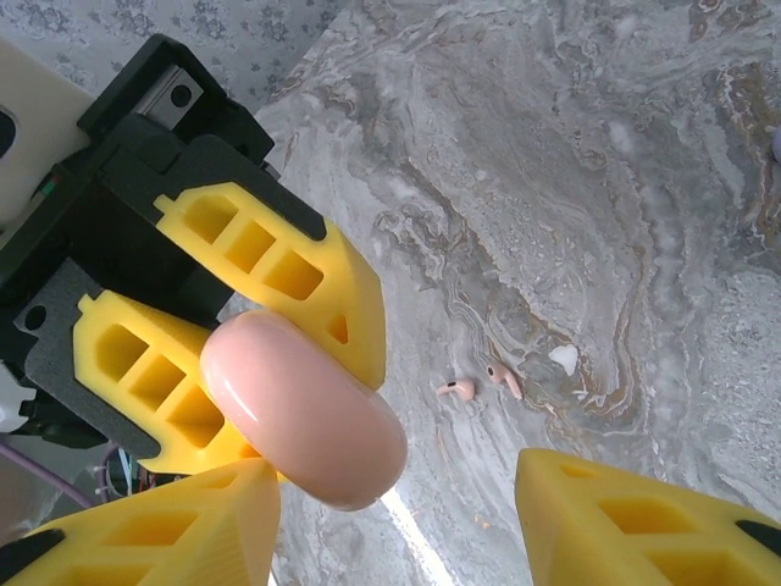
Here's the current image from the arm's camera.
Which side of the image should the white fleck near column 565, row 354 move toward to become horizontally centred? Left.
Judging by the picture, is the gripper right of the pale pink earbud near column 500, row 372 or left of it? Left.
